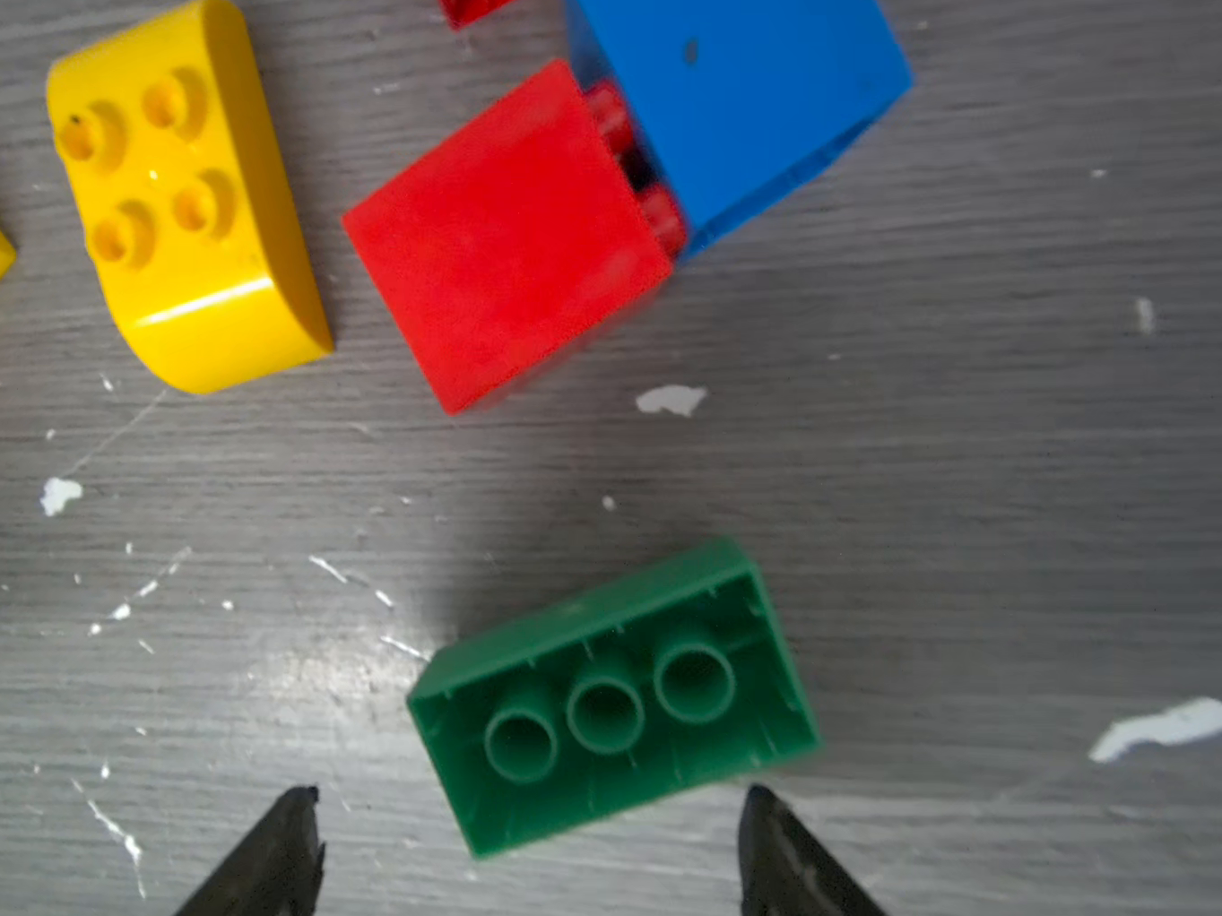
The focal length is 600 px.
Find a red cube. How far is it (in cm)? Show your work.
Position in the image: (508, 236)
Edge pixels: (392, 312), (620, 165)
Apparent span = √((620 − 392)² + (312 − 165)²) = 271 px
Actual span ≈ 3.7 cm
Distance from the camera = focal length × actual span / apparent span = 600 × 3.7 / 271 = 8.2 cm
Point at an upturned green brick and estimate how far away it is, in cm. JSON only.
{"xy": [610, 697], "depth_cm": 10.9}
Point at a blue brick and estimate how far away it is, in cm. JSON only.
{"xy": [733, 69], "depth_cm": 7.8}
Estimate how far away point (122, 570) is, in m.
0.14
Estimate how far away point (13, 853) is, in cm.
15.2
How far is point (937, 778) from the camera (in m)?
0.12
